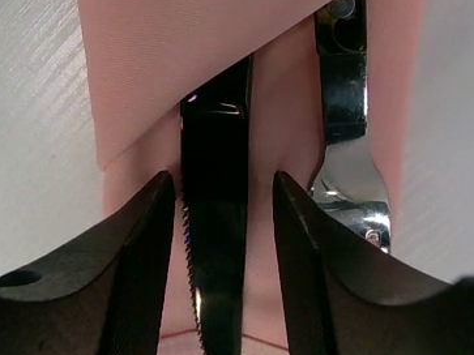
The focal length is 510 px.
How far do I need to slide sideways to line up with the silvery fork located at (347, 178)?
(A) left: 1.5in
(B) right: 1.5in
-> B
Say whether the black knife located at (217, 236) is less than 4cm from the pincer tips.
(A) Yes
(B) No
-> A
